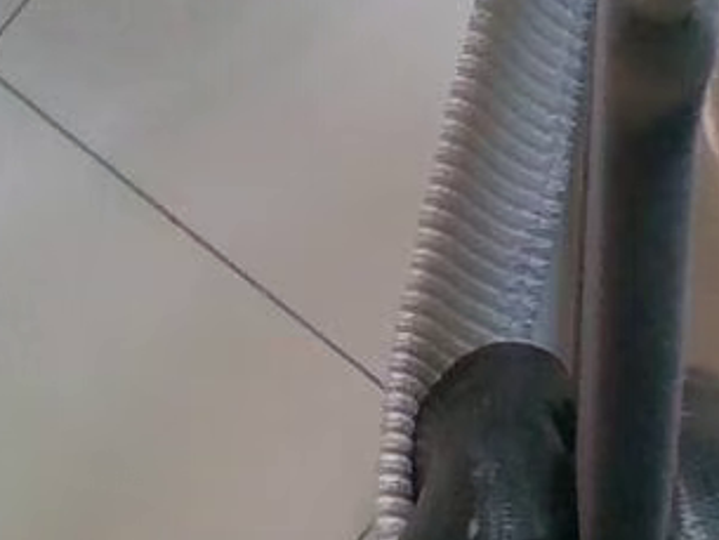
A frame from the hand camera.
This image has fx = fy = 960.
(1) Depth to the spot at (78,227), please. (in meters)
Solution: Its depth is about 0.901 meters.
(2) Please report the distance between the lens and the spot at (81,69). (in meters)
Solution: Close to 0.937 meters.
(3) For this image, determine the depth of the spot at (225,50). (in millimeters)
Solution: Close to 910 millimeters.
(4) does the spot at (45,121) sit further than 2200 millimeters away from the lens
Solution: nope
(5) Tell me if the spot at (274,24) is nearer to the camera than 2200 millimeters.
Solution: yep
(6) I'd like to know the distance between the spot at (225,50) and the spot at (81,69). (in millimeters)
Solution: That's roughly 137 millimeters.
